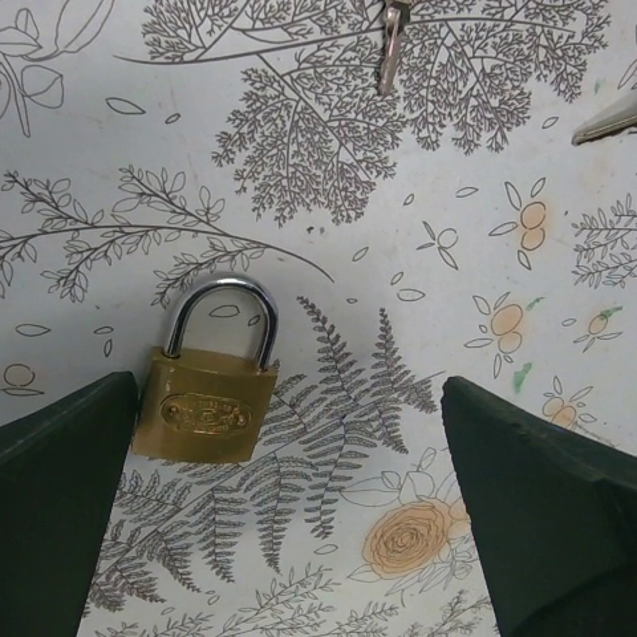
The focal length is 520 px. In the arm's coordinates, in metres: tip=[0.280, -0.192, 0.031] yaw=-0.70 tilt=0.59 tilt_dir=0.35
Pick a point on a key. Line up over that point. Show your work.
Key: at (392, 39)
Spot straight below the gripper: (279, 374)
Error right in the image: about 0.032 m
Error up in the image: about 0.091 m
Image right, in the arm's axes = (cos(yaw), sin(yaw)) = (cos(-0.70), sin(-0.70)) = (0.765, -0.644)
Image up, in the arm's axes = (-sin(yaw), cos(yaw)) = (0.644, 0.765)
Move = error right * image right + error up * image up = 0.032 * (0.765, -0.644) + 0.091 * (0.644, 0.765) = (0.083, 0.049) m
Goal = tip + move = (0.280, -0.192) + (0.083, 0.049) = (0.363, -0.143) m
Distance to move = sqrt(0.083^2 + 0.049^2) = 0.096 m
Lined up before moving (within 0.02 m)? 0.096 >= 0.02, so no
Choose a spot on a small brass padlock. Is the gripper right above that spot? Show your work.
Small brass padlock: at (206, 398)
Spot straight below the gripper: (279, 374)
Error right in the image: about -0.023 m
Error up in the image: about -0.001 m
Image right, in the arm's axes = (cos(yaw), sin(yaw)) = (cos(-0.70), sin(-0.70)) = (0.765, -0.644)
Image up, in the arm's axes = (-sin(yaw), cos(yaw)) = (0.644, 0.765)
Move = error right * image right + error up * image up = -0.023 * (0.765, -0.644) + (-0.001) * (0.644, 0.765) = (-0.018, 0.014) m
Goal = tip + move = (0.280, -0.192) + (-0.018, 0.014) = (0.262, -0.178) m
Distance to move = sqrt((-0.018)^2 + 0.014^2) = 0.023 m
Lined up (within 0.02 m)? 0.023 >= 0.02, so no
